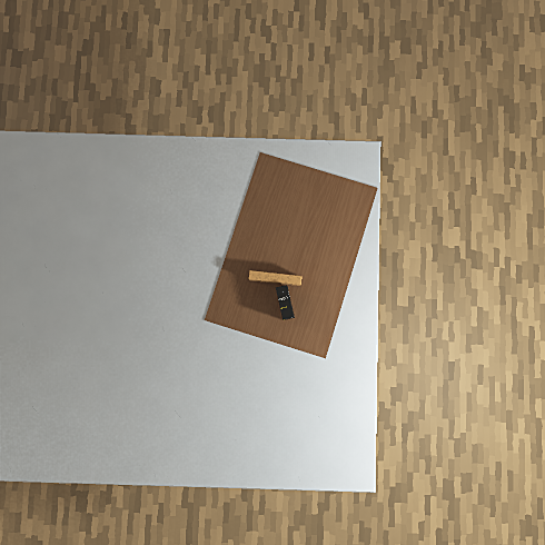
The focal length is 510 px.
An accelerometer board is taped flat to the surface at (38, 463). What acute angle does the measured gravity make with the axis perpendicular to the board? 0 deg
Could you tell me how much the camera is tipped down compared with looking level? 82 deg
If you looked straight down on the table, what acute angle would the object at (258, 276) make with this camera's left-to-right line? 7 deg
